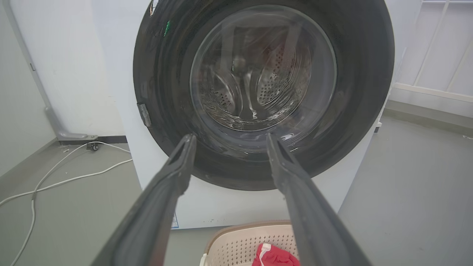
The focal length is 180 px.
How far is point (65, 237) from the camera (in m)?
0.576
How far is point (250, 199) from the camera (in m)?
0.529
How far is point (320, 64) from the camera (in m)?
0.393
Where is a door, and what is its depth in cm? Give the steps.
Position in the image: (354, 74)
Edges: (136, 95), (385, 95)
Size in pixels = 385 - 136 = 249 px
Physical size ≈ 48.4 cm
Distance = focal length × physical size / size in pixels = 180 × 48.4 / 249 = 35.0 cm
